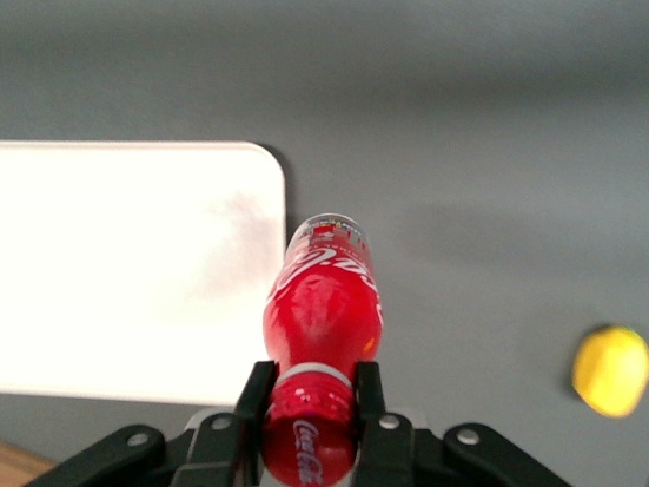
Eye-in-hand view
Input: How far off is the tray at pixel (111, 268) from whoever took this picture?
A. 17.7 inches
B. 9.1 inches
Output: A. 17.7 inches
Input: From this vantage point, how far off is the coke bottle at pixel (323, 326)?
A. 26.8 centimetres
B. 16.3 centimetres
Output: B. 16.3 centimetres
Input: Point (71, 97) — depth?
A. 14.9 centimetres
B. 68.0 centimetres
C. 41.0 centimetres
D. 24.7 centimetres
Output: C. 41.0 centimetres
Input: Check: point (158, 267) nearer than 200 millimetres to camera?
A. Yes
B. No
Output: B. No
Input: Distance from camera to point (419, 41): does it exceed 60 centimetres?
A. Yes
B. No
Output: B. No
